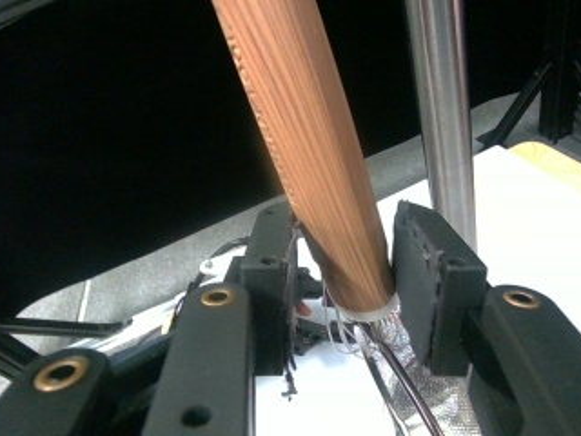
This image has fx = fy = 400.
greater camera distance (pixel (380,151), pixel (462,62)): Pixel (380,151)
straight-line distance pixel (487,355) to pixel (287,162): 5.7 centimeters
farther-by pixel (106,217) vs pixel (487,355): 121.3 centimeters
pixel (267,177) depth from viewpoint: 138.4 centimeters
depth of pixel (196,99): 114.8 centimeters
pixel (287,162) distance to camera: 9.3 centimeters
